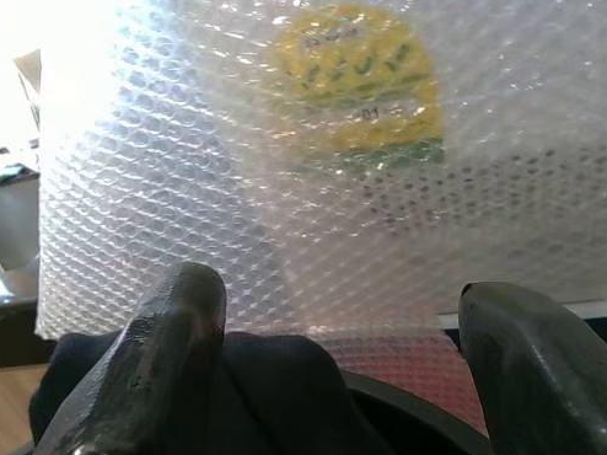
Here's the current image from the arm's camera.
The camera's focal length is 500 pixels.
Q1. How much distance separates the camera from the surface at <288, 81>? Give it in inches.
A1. 8.7

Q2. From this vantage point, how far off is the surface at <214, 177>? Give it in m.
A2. 0.243

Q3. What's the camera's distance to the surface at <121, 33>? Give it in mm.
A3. 216

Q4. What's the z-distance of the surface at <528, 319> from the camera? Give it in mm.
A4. 74

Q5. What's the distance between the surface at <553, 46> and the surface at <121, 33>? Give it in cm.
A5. 17.8

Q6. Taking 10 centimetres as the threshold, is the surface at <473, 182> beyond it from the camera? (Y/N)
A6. Y

